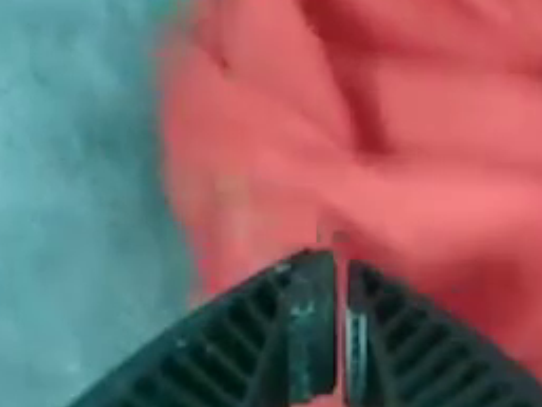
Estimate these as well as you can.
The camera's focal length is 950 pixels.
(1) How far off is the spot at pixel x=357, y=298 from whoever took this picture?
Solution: About 0.123m.
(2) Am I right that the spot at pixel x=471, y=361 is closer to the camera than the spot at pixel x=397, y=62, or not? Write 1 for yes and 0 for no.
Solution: 1
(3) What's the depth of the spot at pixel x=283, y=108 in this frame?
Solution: About 0.142m.
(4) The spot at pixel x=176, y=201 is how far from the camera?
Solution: About 0.159m.
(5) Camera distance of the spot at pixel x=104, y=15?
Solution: About 0.152m.
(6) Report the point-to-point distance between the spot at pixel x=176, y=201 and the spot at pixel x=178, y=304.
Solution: About 0.022m.
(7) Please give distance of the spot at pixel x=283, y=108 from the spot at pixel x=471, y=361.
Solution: About 0.052m.
